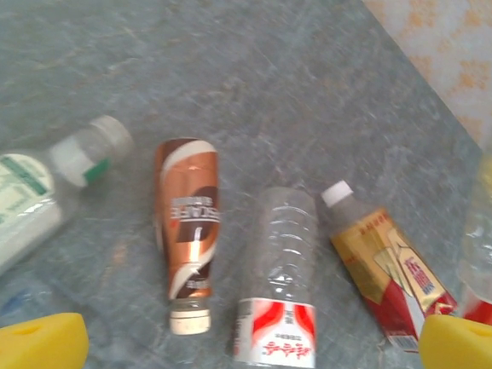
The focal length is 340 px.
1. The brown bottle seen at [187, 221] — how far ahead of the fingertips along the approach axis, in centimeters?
16.9cm.
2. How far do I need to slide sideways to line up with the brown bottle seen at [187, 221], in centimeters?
Left by 5.3cm.
